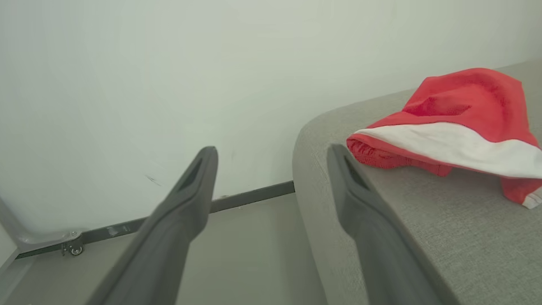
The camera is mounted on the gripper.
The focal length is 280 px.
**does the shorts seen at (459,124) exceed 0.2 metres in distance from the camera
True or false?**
True

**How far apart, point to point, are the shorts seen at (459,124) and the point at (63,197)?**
Approximately 1.034 metres

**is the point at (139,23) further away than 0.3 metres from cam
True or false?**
True

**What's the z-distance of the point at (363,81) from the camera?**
Approximately 0.798 metres

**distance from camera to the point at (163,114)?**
Approximately 0.776 metres

